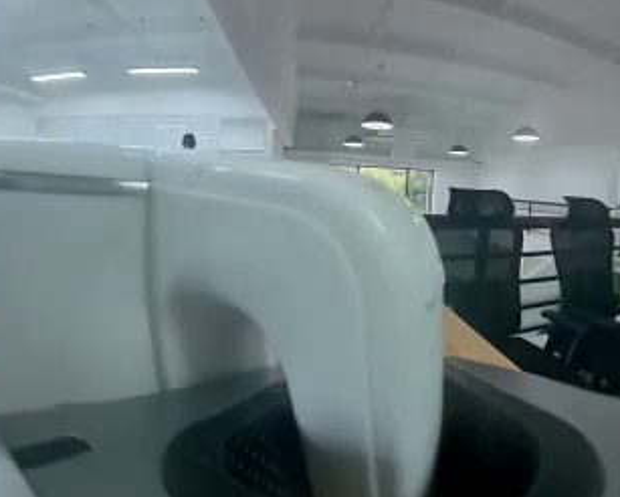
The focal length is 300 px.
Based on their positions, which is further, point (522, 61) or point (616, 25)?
point (522, 61)

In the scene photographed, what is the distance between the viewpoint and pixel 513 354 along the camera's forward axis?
1.156 m

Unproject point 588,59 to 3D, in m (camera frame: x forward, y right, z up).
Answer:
(3.106, 4.578, 3.179)

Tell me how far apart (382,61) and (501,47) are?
2.118m

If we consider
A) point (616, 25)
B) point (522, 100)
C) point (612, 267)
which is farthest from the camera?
point (522, 100)

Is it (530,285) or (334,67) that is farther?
(334,67)

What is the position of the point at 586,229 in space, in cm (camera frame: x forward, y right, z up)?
(116.7, 142.3, 5.8)

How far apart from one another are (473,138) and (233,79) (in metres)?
5.461

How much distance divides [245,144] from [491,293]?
5.685 metres

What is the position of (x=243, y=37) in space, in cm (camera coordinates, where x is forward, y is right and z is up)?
(190.0, -54.6, 145.6)

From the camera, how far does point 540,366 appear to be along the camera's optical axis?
1.042m

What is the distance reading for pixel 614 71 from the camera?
2.910 m

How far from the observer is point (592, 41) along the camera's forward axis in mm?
2633

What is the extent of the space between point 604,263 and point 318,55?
5.288 metres

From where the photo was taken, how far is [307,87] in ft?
20.155

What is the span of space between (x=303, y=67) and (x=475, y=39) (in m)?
3.212

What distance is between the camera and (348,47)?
438.8 cm

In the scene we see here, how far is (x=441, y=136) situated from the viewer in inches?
248.21

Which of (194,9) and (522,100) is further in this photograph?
(522,100)

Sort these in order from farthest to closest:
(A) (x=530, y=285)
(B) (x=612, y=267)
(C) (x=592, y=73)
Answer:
(C) (x=592, y=73), (A) (x=530, y=285), (B) (x=612, y=267)

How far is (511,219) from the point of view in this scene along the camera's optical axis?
1237mm

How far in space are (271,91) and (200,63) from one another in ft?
10.110

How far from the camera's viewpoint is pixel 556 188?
459.6cm
